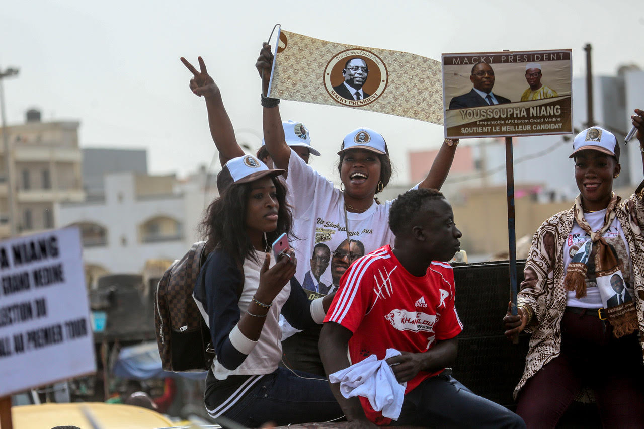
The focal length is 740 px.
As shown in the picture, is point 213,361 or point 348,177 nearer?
point 213,361

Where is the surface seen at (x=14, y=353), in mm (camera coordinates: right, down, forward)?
(-968, 438, 2316)

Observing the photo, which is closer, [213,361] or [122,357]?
[213,361]

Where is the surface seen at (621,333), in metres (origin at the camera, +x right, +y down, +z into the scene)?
(1.60, 0.63, 3.94)

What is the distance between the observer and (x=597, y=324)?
158 inches

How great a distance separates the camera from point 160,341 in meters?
3.56

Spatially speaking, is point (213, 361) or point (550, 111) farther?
point (550, 111)

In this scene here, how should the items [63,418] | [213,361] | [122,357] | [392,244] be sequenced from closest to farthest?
[213,361]
[392,244]
[63,418]
[122,357]

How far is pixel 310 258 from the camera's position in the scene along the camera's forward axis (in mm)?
4160

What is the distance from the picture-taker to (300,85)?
4.38 metres

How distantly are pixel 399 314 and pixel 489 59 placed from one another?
1735 mm

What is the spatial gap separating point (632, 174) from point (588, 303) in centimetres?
4990

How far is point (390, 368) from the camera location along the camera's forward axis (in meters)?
3.06

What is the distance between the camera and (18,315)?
2340 mm

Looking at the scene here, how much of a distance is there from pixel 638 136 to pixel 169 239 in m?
54.4

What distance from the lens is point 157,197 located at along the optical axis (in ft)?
186

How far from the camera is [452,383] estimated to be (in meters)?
3.39

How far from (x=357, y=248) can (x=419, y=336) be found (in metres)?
0.90

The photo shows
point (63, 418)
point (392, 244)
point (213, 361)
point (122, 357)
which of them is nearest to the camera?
point (213, 361)

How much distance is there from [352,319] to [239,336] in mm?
489

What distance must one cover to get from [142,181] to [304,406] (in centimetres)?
5743

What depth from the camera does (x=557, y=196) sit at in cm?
4969

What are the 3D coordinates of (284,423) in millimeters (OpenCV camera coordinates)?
(-170, 949, 3338)
